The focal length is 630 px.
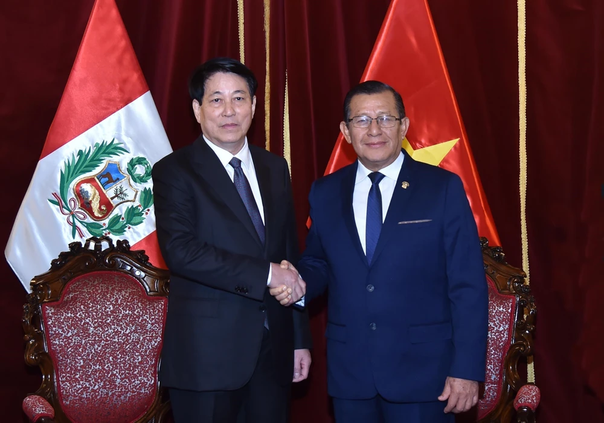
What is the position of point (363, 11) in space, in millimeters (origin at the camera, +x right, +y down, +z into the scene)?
(316, -1032, 3246)

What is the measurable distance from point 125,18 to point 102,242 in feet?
3.72

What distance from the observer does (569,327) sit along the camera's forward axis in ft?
10.1

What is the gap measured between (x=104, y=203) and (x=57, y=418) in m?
0.94

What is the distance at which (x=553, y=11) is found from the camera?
3.01 meters

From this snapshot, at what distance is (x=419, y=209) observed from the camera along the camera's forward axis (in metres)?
2.02

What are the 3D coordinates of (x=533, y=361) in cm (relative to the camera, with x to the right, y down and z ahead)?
(116, 76, 317)

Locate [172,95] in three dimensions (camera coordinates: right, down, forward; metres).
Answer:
(-0.66, -0.59, 3.20)

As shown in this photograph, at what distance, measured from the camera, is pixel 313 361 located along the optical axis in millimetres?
3338

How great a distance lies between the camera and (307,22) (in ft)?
10.5

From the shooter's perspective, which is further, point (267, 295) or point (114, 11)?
point (114, 11)

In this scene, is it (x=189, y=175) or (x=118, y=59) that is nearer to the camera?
(x=189, y=175)

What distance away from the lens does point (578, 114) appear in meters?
2.99

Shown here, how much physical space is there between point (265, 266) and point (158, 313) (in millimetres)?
876

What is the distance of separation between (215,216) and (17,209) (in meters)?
1.41

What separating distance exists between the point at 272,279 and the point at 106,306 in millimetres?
952

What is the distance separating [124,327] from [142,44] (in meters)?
1.46

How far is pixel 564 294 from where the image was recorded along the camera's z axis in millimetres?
3076

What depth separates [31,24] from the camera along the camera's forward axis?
2949 millimetres

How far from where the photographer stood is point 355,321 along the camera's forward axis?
6.65 feet

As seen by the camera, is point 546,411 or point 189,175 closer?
point 189,175
